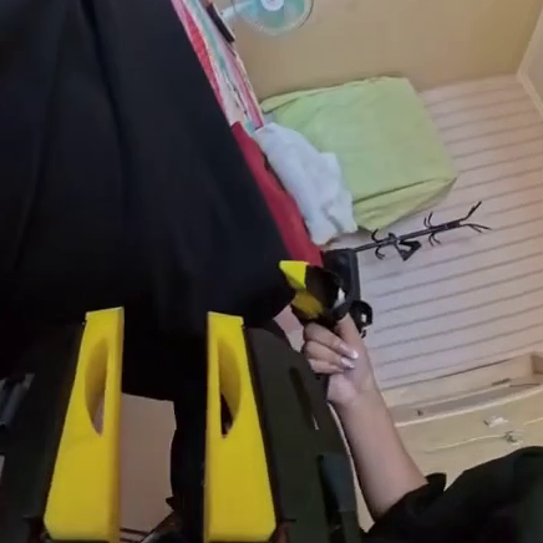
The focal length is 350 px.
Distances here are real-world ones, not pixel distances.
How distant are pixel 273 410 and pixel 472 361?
2721 millimetres

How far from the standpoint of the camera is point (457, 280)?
234.5cm

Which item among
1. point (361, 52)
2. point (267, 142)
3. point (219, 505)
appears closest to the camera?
point (219, 505)

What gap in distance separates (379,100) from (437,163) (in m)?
0.543

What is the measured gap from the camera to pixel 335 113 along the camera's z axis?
2231mm

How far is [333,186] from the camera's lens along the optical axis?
3.301 ft

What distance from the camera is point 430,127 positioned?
2.188 m

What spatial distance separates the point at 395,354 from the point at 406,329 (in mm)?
189

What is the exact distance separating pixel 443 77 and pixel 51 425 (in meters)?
3.024

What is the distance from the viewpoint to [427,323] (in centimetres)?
239.0

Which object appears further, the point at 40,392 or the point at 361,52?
the point at 361,52

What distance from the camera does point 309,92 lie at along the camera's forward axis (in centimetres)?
223.5

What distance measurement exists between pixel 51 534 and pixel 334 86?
8.641ft

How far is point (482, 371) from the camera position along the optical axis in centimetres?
227.7

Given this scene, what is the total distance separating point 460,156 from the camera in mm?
2348

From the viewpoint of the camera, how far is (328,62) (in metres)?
2.070

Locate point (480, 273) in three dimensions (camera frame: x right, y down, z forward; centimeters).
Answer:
(146.5, -2.8, 231.0)

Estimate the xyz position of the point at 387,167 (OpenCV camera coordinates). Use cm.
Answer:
(75.6, -65.5, 220.0)

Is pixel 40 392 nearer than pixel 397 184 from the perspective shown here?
Yes

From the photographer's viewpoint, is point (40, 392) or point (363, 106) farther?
point (363, 106)

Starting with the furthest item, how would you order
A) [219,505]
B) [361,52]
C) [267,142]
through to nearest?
[361,52] > [267,142] > [219,505]

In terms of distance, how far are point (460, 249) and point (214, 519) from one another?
2648 millimetres

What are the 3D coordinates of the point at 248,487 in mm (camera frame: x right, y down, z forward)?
(-3, 45, 65)
